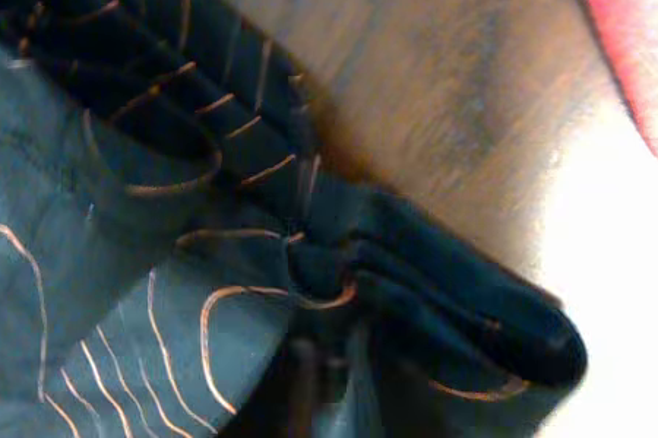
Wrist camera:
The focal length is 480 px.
Query: State whether the jersey at column 13, row 205 appears left or right of the gripper.
Result: Left
Query: how far up or down should you move the gripper, in its own frame, to line up on the jersey at column 13, row 205 in millimetres?
Result: 30 millimetres up
